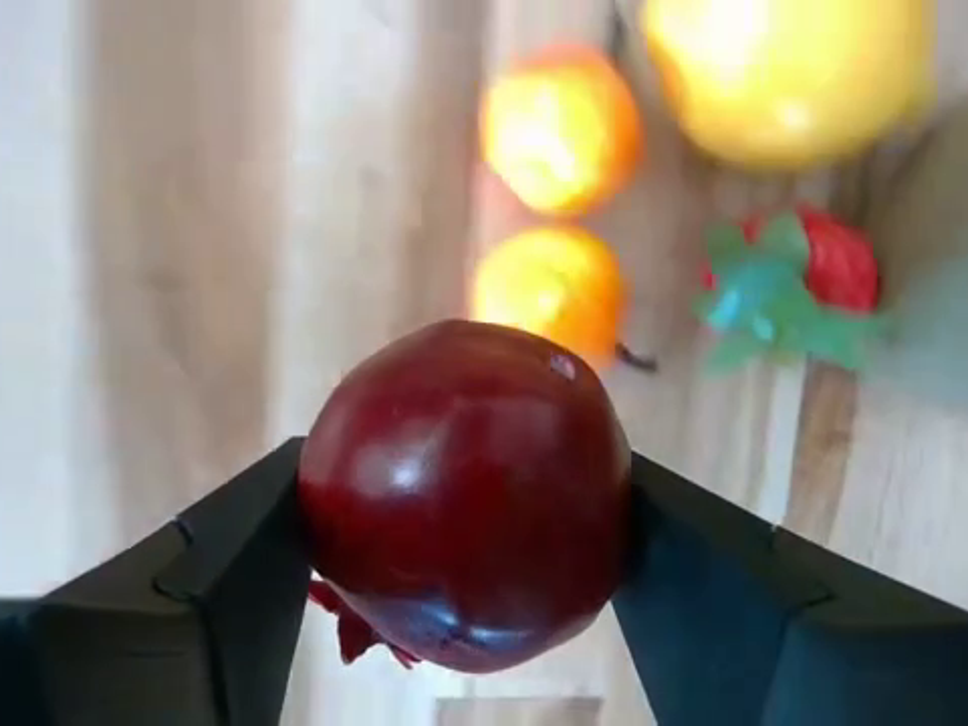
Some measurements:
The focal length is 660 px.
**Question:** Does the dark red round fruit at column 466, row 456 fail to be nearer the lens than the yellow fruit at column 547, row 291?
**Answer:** No

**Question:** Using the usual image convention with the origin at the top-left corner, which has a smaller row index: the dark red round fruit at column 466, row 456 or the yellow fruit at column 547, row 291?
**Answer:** The yellow fruit

